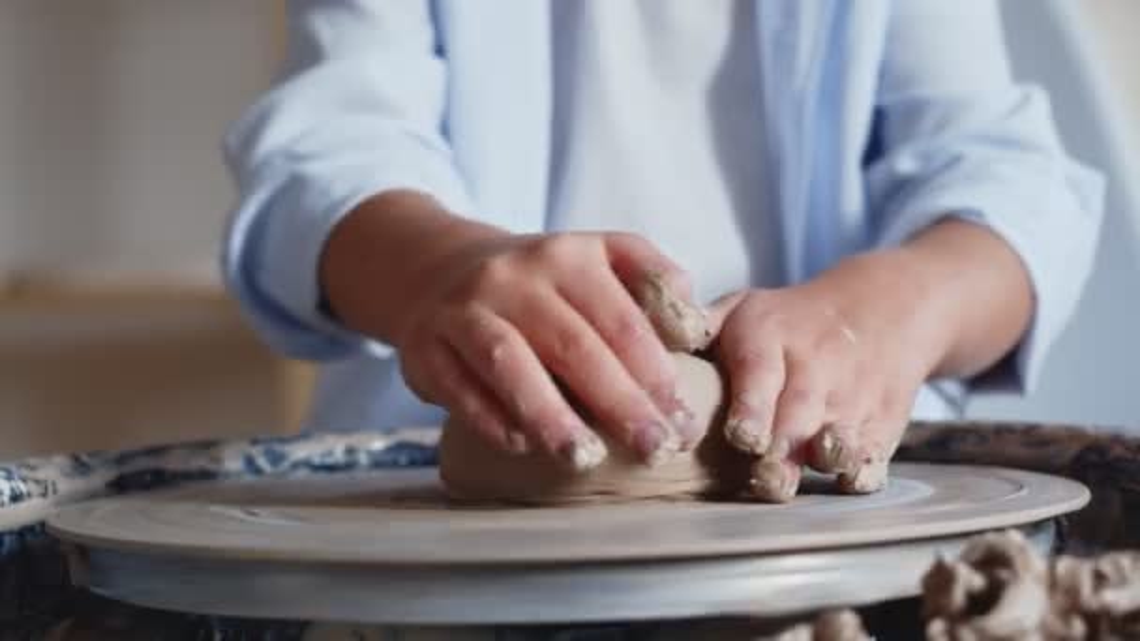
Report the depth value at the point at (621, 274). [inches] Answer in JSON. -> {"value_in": 30.1}
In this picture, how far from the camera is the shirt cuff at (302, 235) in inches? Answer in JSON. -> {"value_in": 37.2}
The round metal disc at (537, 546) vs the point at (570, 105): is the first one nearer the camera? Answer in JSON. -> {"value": true}
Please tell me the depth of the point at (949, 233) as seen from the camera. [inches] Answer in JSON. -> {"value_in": 38.0}
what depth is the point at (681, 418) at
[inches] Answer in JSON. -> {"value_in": 29.2}
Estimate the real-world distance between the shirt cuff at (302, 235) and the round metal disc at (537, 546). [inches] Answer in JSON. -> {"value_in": 12.9}
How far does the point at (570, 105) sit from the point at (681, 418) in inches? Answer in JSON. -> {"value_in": 15.1}
